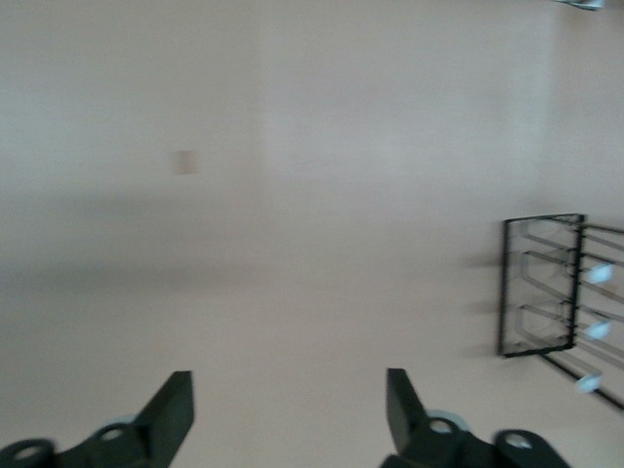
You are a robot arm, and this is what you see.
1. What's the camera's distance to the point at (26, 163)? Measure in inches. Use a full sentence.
The point at (26, 163) appears at a camera distance of 18.0 inches.
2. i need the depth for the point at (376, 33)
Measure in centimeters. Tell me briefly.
The depth of the point at (376, 33) is 48.9 centimeters.
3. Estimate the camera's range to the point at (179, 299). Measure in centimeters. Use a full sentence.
The point at (179, 299) has a depth from the camera of 51.7 centimeters.
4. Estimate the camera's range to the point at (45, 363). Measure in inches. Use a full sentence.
Looking through the camera, the point at (45, 363) is about 19.9 inches away.
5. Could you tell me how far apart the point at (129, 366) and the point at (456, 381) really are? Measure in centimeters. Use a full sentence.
The segment joining the point at (129, 366) and the point at (456, 381) has a length of 50.0 centimeters.
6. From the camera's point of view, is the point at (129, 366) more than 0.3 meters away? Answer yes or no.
Yes
